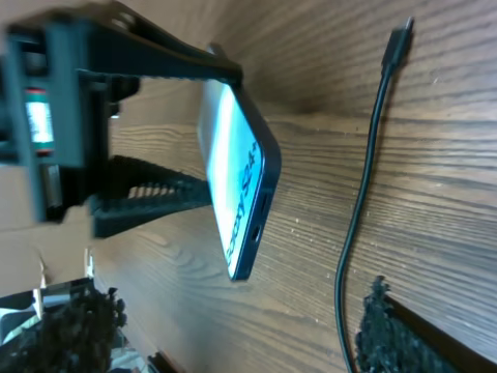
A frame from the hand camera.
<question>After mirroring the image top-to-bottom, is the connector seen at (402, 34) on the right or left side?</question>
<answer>right</answer>
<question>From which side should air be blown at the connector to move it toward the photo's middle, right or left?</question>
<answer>right</answer>
